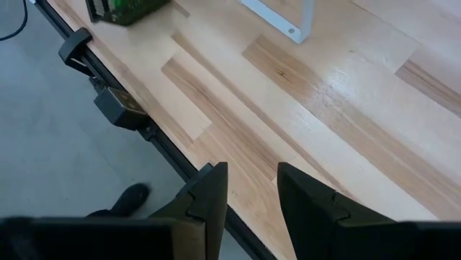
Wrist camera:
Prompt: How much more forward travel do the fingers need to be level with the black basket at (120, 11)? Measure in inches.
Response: 10.4 inches.

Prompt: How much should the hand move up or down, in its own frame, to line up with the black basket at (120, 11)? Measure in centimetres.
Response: Up: 9.7 centimetres.

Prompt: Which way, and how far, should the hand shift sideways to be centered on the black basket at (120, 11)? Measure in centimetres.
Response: Left: 16.3 centimetres.

